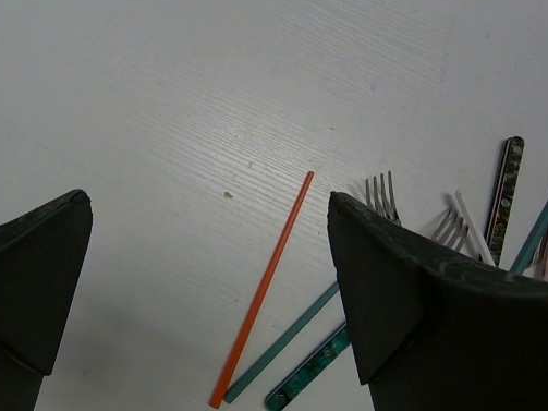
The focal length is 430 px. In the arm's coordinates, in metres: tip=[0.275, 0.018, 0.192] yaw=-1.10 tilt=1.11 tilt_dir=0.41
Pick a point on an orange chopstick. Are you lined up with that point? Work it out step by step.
Orange chopstick: pixel (227, 373)
Going straight down, the gripper lands at: (191, 228)
Offset right in the image ≈ 0.028 m
Offset up in the image ≈ -0.104 m
Image right, in the arm's axes = (cos(yaw), sin(yaw)) = (cos(-1.10), sin(-1.10)) = (0.454, -0.891)
Image up, in the arm's axes = (-sin(yaw), cos(yaw)) = (0.891, 0.454)
Move = offset right × image right + offset up × image up = 0.028 × (0.454, -0.891) + (-0.104) × (0.891, 0.454) = (-0.080, -0.072) m
Goal = tip + move = (0.275, 0.018) + (-0.080, -0.072) = (0.195, -0.054) m
Length of the move = √((-0.080)² + (-0.072)²) = 0.108 m
Lined up (within 0.02 m)? 0.108 ≥ 0.02, so no
